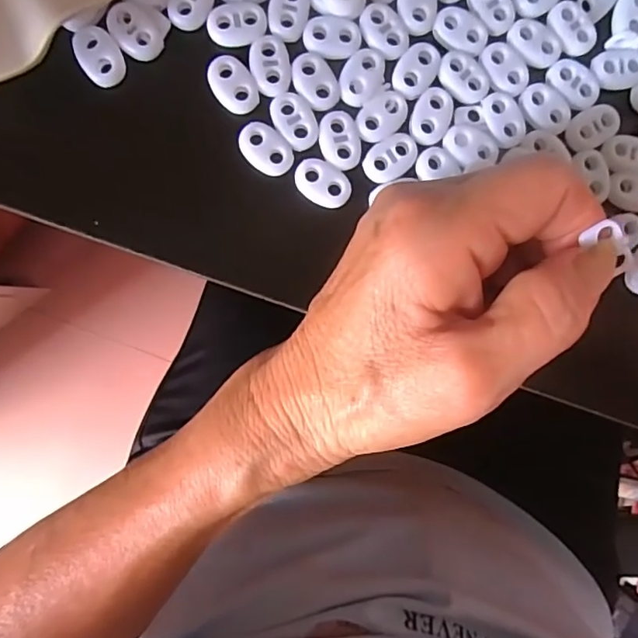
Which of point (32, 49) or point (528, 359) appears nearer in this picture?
point (528, 359)

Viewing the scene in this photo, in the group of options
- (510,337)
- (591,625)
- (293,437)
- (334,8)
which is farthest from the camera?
(591,625)

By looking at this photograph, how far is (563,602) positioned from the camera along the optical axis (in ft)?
0.98

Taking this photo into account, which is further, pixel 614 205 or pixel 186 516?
pixel 614 205

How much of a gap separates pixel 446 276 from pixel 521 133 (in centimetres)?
10.7

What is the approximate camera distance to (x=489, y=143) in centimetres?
21.2

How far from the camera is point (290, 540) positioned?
0.28 meters

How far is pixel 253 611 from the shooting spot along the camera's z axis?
265mm

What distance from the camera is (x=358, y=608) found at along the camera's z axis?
0.25m

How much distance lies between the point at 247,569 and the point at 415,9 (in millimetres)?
267

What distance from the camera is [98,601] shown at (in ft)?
0.60

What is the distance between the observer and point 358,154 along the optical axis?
0.21 meters

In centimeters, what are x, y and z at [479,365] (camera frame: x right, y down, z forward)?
(4.2, 1.2, 14.0)

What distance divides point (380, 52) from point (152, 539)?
197mm

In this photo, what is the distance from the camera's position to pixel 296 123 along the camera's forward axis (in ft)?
0.68

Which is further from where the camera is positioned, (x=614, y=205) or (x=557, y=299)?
(x=614, y=205)

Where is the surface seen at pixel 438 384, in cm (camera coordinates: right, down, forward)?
(3.2, 1.7, 14.3)

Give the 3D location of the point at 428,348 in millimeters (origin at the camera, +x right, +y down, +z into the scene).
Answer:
(29, 8, 144)

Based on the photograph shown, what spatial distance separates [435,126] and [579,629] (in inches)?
10.53

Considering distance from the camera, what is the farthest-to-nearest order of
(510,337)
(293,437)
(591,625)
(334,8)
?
(591,625), (334,8), (293,437), (510,337)

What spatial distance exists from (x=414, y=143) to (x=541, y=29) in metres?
0.07

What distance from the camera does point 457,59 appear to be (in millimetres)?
211

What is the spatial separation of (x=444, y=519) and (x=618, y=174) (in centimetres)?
20.0
